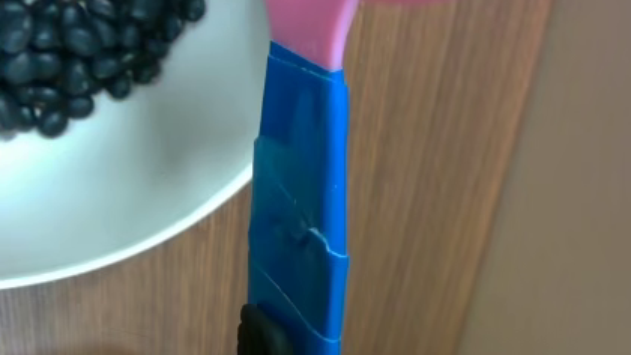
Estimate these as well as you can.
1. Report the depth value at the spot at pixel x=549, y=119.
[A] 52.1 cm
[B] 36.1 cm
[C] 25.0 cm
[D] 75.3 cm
B
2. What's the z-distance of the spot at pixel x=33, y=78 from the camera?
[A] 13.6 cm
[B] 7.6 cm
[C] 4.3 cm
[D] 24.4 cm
A
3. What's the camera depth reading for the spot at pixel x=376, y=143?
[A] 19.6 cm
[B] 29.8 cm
B
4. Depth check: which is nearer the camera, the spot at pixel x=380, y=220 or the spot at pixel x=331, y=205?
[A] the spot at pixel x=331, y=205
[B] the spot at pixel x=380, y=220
A
